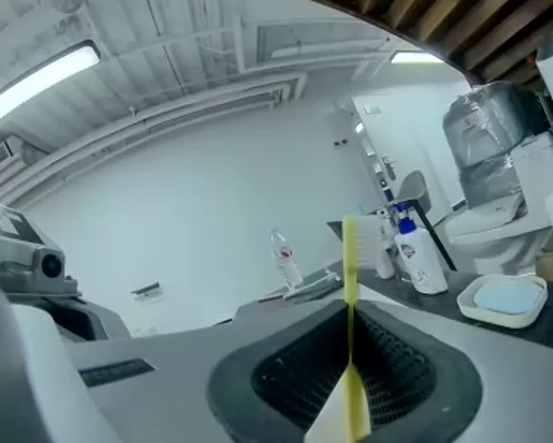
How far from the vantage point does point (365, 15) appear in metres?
1.17

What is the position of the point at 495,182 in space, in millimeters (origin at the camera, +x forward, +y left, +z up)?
(832, -1211, 193)

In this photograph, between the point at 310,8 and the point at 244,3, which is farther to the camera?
the point at 310,8

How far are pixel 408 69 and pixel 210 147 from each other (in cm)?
328.2

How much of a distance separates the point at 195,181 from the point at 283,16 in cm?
179.1

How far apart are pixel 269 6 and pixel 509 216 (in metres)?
2.06

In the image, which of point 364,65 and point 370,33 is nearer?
point 370,33

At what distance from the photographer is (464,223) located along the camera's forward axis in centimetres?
80.4

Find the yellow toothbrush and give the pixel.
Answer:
[349,307]

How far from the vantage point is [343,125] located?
2548 millimetres

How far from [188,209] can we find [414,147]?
286.6cm

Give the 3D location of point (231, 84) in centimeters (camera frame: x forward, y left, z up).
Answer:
(204.5, 52.6, 133.6)

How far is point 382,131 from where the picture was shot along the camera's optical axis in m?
2.43

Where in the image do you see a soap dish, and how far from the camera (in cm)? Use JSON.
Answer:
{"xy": [503, 295], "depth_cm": 17.0}

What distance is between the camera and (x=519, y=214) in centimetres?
54.7

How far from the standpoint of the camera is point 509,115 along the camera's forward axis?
0.65m

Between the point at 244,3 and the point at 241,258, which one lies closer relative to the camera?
the point at 244,3

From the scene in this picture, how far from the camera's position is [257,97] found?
7.927ft

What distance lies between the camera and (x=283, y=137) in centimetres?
250.6
